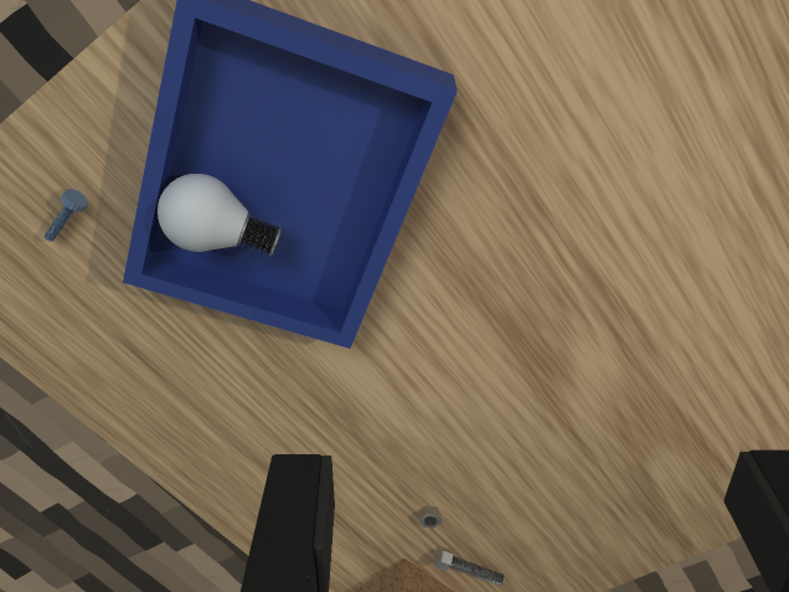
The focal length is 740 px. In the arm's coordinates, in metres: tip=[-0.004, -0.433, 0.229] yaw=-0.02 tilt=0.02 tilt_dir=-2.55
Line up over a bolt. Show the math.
Bolt: pixel (71, 205)
Where the gripper would land: (450, 92)
Error right in the picture ≈ -0.178 m
Error up in the picture ≈ -0.050 m
Picture right, in the arm's axes = (cos(yaw), sin(yaw)) = (cos(-0.02), sin(-0.02)) = (1.000, -0.020)
Picture up, in the arm's axes = (-sin(yaw), cos(yaw)) = (0.020, 1.000)
Move = error right × picture right + error up × picture up = -0.178 × (1.000, -0.020) + (-0.050) × (0.020, 1.000) = (-0.179, -0.046) m
New position = tip + move = (-0.004, -0.433) + (-0.179, -0.046) = (-0.183, -0.479) m
Length of the move = √((-0.179)² + (-0.046)²) = 0.185 m
Lined up before the move (within 0.02 m)? 0.185 ≥ 0.02, so no
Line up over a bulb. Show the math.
Bulb: pixel (210, 217)
Where the gripper would land: (450, 92)
Error right in the picture ≈ -0.106 m
Error up in the picture ≈ -0.044 m
Picture right, in the arm's axes = (cos(yaw), sin(yaw)) = (cos(-0.02), sin(-0.02)) = (1.000, -0.020)
Picture up, in the arm's axes = (-sin(yaw), cos(yaw)) = (0.020, 1.000)
Move = error right × picture right + error up × picture up = -0.106 × (1.000, -0.020) + (-0.044) × (0.020, 1.000) = (-0.107, -0.042) m
New position = tip + move = (-0.004, -0.433) + (-0.107, -0.042) = (-0.111, -0.475) m
Length of the move = √((-0.107)² + (-0.042)²) = 0.115 m
Lined up before the move (within 0.02 m)? 0.115 ≥ 0.02, so no
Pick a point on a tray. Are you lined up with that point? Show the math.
Tray: pixel (285, 161)
Where the gripper would land: (450, 92)
Error right in the picture ≈ -0.076 m
Error up in the picture ≈ -0.032 m
Picture right, in the arm's axes = (cos(yaw), sin(yaw)) = (cos(-0.02), sin(-0.02)) = (1.000, -0.020)
Picture up, in the arm's axes = (-sin(yaw), cos(yaw)) = (0.020, 1.000)
Move = error right × picture right + error up × picture up = -0.076 × (1.000, -0.020) + (-0.032) × (0.020, 1.000) = (-0.077, -0.030) m
New position = tip + move = (-0.004, -0.433) + (-0.077, -0.030) = (-0.081, -0.463) m
Length of the move = √((-0.077)² + (-0.030)²) = 0.083 m
Lined up (within 0.02 m)? 0.083 ≥ 0.02, so no
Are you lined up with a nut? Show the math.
Nut: pixel (429, 520)
Where the gripper would land: (450, 92)
Error right in the picture ≈ -0.002 m
Error up in the picture ≈ -0.279 m
Picture right, in the arm's axes = (cos(yaw), sin(yaw)) = (cos(-0.02), sin(-0.02)) = (1.000, -0.020)
Picture up, in the arm's axes = (-sin(yaw), cos(yaw)) = (0.020, 1.000)
Move = error right × picture right + error up × picture up = -0.002 × (1.000, -0.020) + (-0.279) × (0.020, 1.000) = (-0.008, -0.279) m
New position = tip + move = (-0.004, -0.433) + (-0.008, -0.279) = (-0.012, -0.712) m
Length of the move = √((-0.008)² + (-0.279)²) = 0.279 m
Lined up (within 0.02 m)? 0.279 ≥ 0.02, so no
